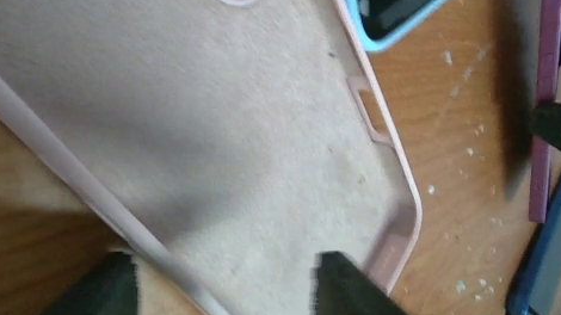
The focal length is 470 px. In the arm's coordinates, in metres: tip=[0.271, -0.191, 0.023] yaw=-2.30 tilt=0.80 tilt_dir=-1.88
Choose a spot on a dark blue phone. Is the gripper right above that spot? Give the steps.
Dark blue phone: at (546, 270)
Spot straight below the gripper: (186, 260)
Error right in the image ≈ 0.302 m
Error up in the image ≈ -0.104 m
Image right, in the arm's axes = (cos(yaw), sin(yaw)) = (cos(-2.30), sin(-2.30)) = (-0.666, -0.746)
Image up, in the arm's axes = (-sin(yaw), cos(yaw)) = (0.746, -0.666)
Move = error right × image right + error up × image up = 0.302 × (-0.666, -0.746) + (-0.104) × (0.746, -0.666) = (-0.279, -0.156) m
New position = tip + move = (0.271, -0.191) + (-0.279, -0.156) = (-0.008, -0.347) m
Length of the move = √((-0.279)² + (-0.156)²) = 0.320 m
Lined up (within 0.02 m)? 0.320 ≥ 0.02, so no
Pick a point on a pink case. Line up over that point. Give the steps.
Pink case: at (187, 85)
Spot straight below the gripper: (186, 260)
Error right in the image ≈ 0.003 m
Error up in the image ≈ 0.039 m
Image right, in the arm's axes = (cos(yaw), sin(yaw)) = (cos(-2.30), sin(-2.30)) = (-0.666, -0.746)
Image up, in the arm's axes = (-sin(yaw), cos(yaw)) = (0.746, -0.666)
Move = error right × image right + error up × image up = 0.003 × (-0.666, -0.746) + 0.039 × (0.746, -0.666) = (0.027, -0.028) m
New position = tip + move = (0.271, -0.191) + (0.027, -0.028) = (0.298, -0.219) m
Length of the move = √(0.027² + (-0.028)²) = 0.039 m
Lined up before moving (within 0.02 m)? 0.039 ≥ 0.02, so no
